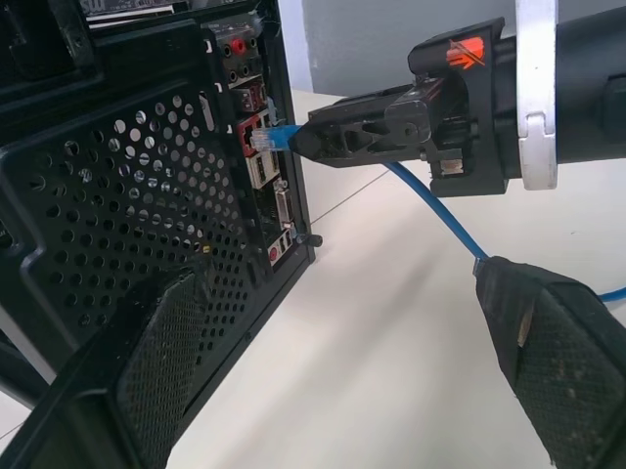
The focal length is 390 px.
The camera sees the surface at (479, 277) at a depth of 9.8 cm.
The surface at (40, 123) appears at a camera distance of 12.3 cm.
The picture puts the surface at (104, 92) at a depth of 14.1 cm.
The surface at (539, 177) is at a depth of 13.1 cm.
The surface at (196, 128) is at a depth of 18.4 cm.
